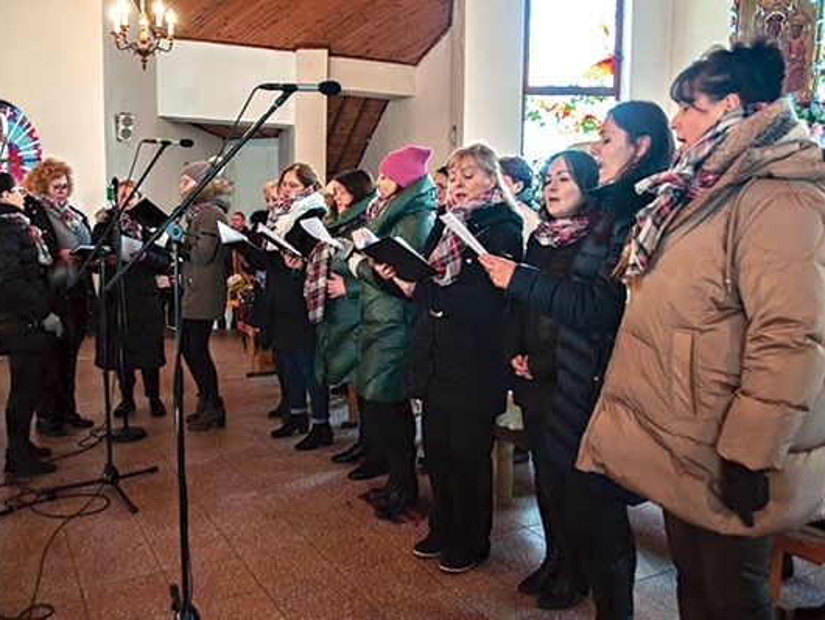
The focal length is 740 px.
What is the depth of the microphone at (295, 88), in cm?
184.9
